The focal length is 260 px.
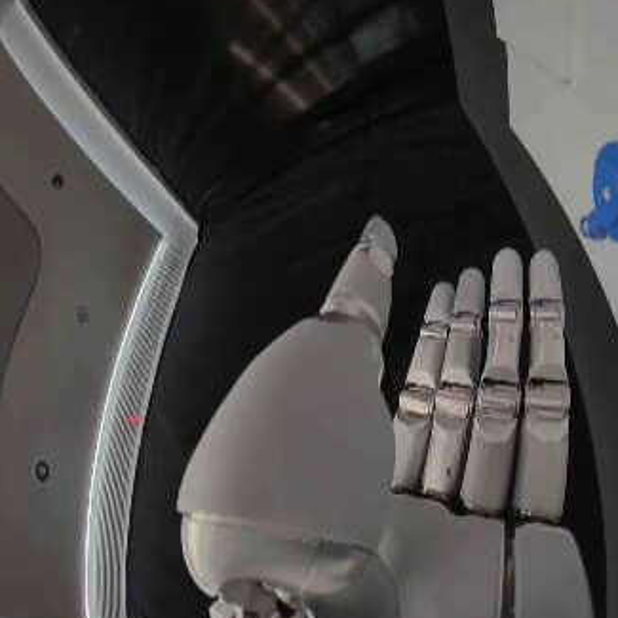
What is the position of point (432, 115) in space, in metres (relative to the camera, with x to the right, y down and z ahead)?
(0.413, -0.581, 0.770)

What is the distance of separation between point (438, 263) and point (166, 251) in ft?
5.54

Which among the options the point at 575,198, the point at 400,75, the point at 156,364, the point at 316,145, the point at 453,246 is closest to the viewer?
the point at 575,198

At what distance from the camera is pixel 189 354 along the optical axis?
129.2 cm

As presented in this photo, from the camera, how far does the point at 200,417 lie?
3.464 ft

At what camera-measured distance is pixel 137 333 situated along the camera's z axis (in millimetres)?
1457

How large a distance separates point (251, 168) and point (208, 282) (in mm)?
545

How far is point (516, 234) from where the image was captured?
1.553 feet

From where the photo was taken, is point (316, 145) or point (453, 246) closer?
point (453, 246)

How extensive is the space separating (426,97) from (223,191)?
121.2 cm

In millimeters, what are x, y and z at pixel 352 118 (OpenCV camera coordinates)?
(154, -645, 976)

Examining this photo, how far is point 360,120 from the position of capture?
953 millimetres

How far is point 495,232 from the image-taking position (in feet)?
1.66

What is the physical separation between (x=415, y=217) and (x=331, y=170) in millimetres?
469

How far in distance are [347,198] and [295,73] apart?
520 millimetres

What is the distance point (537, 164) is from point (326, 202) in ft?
2.60

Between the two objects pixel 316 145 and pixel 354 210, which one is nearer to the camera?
pixel 354 210

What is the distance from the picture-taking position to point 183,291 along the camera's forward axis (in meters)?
1.64

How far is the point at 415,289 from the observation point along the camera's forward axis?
596 millimetres

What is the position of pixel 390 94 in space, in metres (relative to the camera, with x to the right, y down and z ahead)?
(0.285, -0.693, 0.863)

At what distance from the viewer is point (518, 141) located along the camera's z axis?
24.4cm

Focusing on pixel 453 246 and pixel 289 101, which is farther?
pixel 289 101

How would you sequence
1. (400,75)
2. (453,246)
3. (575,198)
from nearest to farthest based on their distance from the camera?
(575,198) < (453,246) < (400,75)
